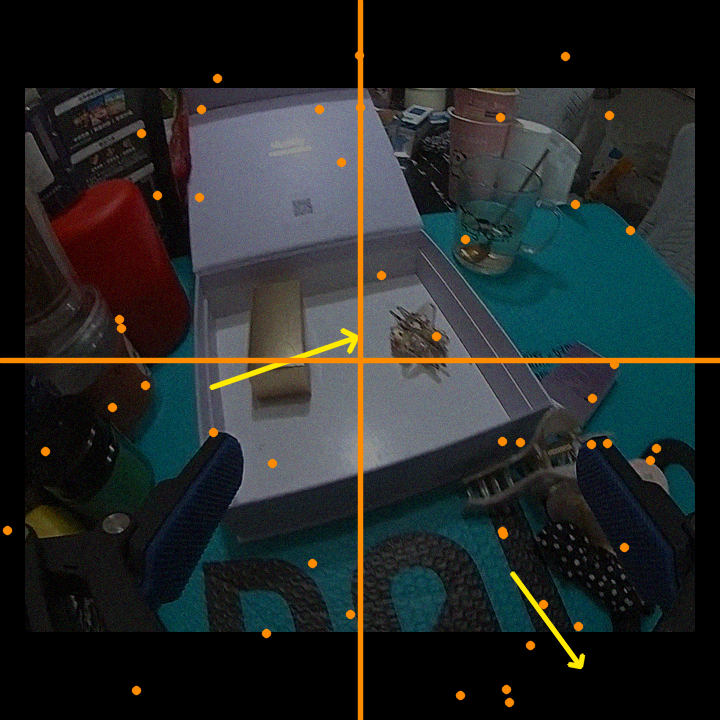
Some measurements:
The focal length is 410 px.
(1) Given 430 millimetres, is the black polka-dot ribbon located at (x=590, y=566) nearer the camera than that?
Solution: Yes.
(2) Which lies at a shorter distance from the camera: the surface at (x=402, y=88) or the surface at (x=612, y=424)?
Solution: Between the surface at (x=612, y=424) and the surface at (x=402, y=88), the nearer to the camera turns out to be the surface at (x=612, y=424).
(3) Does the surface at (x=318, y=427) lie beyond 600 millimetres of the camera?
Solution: No.
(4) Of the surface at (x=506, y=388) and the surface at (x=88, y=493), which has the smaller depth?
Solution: Comparing how far the surface at (x=506, y=388) and the surface at (x=88, y=493) are from the camera, the nearer is the surface at (x=88, y=493).
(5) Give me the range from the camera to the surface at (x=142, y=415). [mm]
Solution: The depth of the surface at (x=142, y=415) is 294 millimetres.
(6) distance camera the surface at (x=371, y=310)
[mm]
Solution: Along the camera's viewing axis, the surface at (x=371, y=310) is 380 millimetres out.
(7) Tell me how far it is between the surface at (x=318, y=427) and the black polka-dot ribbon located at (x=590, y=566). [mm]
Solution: From the surface at (x=318, y=427) to the black polka-dot ribbon located at (x=590, y=566) it is 215 millimetres.
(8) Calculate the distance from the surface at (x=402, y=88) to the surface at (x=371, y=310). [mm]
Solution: The Euclidean distance from the surface at (x=402, y=88) to the surface at (x=371, y=310) measures 715 millimetres.
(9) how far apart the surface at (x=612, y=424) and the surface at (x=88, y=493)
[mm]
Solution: The segment joining the surface at (x=612, y=424) and the surface at (x=88, y=493) has a length of 394 millimetres.
